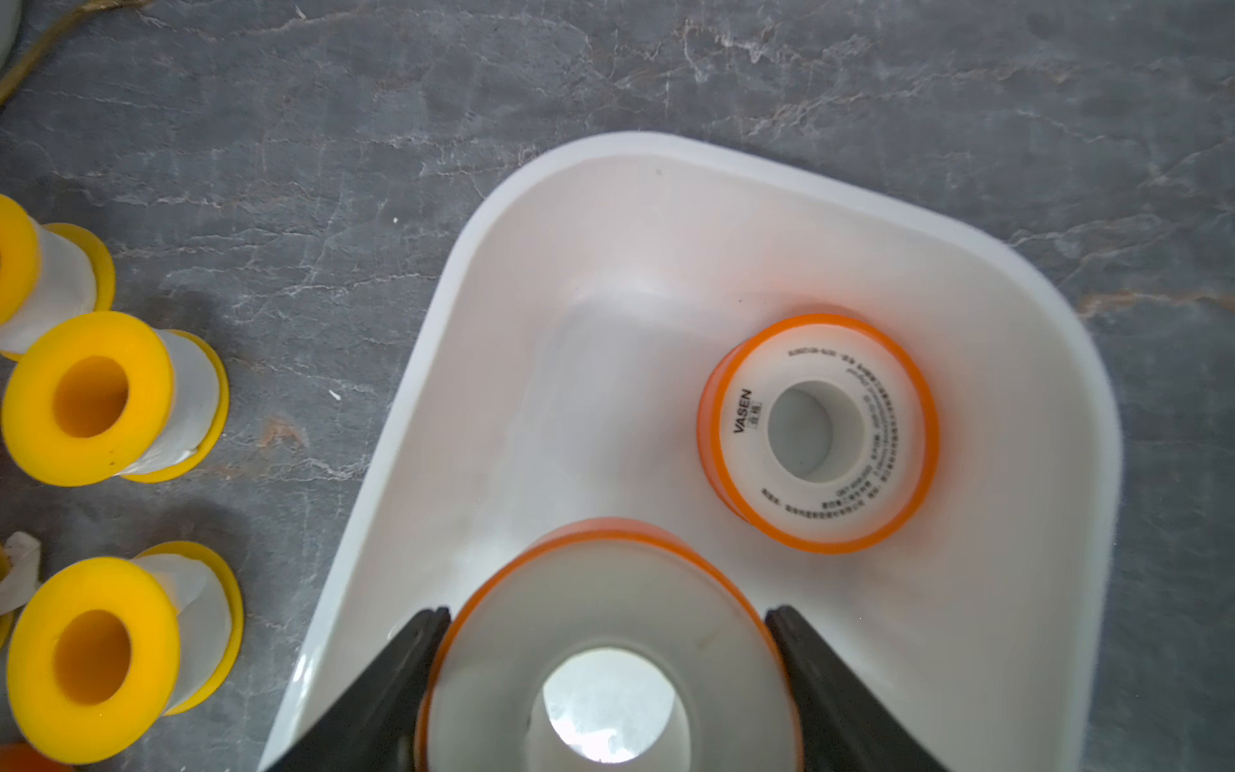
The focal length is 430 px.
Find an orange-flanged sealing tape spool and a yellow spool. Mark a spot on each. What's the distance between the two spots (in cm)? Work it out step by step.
Orange-flanged sealing tape spool: at (817, 406), depth ≈ 15.2 cm
Yellow spool: at (92, 395), depth ≈ 16.0 cm
Gap in the image plane ≈ 26.5 cm
Depth gap = 16.0 − 15.2 = 0.8 cm
Straight-line distance = √(gap in the image plane² + depth gap²) = √(26.5² + 0.8²) = 26.5 cm
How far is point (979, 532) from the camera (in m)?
0.117
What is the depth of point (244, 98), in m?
0.192
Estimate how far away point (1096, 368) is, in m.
0.100
